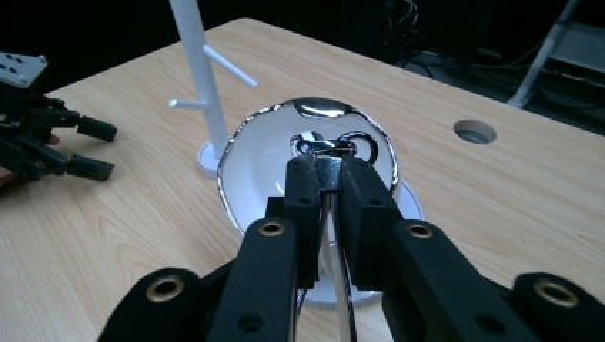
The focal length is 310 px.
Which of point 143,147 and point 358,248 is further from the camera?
point 143,147

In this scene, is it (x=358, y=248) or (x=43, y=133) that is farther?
(x=43, y=133)

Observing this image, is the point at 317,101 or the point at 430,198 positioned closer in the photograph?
the point at 317,101

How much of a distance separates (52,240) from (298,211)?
329 mm

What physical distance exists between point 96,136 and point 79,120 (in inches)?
0.98

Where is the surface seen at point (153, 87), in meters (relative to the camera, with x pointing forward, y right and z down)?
(0.489, -0.235, -0.132)

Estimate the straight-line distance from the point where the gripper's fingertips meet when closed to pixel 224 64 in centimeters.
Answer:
19.9

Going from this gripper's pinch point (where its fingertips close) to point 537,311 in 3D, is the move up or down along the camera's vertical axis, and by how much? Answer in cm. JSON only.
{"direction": "down", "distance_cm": 1.8}

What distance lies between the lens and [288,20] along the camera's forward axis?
135.6cm

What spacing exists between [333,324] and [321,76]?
370 millimetres

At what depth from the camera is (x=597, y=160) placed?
33.9 centimetres

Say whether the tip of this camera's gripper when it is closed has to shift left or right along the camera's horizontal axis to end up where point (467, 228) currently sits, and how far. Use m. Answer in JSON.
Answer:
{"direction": "right", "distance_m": 0.144}

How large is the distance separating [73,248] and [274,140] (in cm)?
21.5

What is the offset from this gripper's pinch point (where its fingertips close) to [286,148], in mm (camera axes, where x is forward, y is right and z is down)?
(168, -23, -26)

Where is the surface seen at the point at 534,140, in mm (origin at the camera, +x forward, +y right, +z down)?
(366, 277, -36)

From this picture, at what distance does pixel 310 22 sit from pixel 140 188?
4.247 feet

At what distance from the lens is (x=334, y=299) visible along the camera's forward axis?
232mm

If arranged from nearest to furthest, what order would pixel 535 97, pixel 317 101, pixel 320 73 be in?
pixel 317 101, pixel 320 73, pixel 535 97

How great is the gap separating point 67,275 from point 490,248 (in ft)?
1.217

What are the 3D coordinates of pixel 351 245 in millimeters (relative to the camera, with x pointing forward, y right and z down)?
(86, 14, 21)

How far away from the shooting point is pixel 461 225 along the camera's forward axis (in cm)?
28.8

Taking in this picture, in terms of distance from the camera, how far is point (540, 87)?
1581mm

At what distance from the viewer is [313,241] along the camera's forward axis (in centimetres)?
8.0

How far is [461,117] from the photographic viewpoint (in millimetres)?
402

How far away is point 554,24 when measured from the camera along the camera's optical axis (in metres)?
1.197

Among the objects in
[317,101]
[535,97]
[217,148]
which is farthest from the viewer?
[535,97]

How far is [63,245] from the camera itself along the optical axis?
0.955ft
